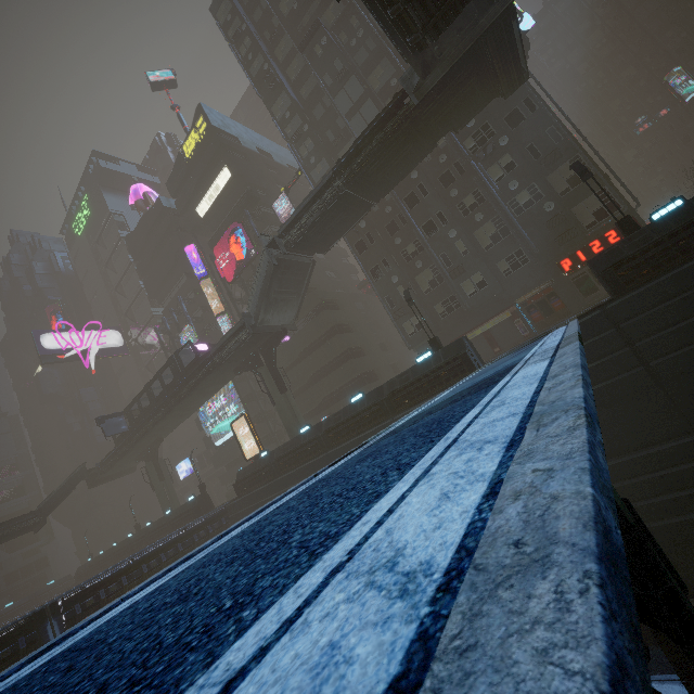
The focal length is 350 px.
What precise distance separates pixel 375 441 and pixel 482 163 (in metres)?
26.6

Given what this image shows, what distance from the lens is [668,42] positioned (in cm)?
5378

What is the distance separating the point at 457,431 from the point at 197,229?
52.7m

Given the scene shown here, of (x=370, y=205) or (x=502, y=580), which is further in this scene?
(x=370, y=205)

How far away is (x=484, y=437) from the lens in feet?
6.98

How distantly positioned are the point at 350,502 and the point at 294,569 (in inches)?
32.3

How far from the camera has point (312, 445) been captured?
25703 millimetres

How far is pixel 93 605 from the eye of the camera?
73.2ft

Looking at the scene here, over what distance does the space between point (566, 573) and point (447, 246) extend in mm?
29658

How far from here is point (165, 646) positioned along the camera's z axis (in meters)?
1.46

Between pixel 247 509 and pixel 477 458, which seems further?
pixel 247 509

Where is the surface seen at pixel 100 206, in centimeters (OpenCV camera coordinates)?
(-4994, -2843, 7025)

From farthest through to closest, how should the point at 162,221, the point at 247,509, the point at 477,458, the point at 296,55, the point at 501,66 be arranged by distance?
1. the point at 162,221
2. the point at 296,55
3. the point at 247,509
4. the point at 501,66
5. the point at 477,458

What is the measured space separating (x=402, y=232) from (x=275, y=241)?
12.3m

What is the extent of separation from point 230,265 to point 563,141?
3390 centimetres

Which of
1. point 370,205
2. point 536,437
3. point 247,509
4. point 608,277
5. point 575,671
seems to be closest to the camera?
point 575,671

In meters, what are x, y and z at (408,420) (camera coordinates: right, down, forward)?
(1.38, 1.65, 7.81)

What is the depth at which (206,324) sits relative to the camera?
49625 mm

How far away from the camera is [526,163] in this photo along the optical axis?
80.1ft

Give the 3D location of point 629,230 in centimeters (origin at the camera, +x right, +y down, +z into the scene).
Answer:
(1322, -545, 1623)

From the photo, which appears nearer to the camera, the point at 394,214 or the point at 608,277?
the point at 608,277

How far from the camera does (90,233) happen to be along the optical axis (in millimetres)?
73750

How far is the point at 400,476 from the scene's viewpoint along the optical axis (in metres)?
2.29
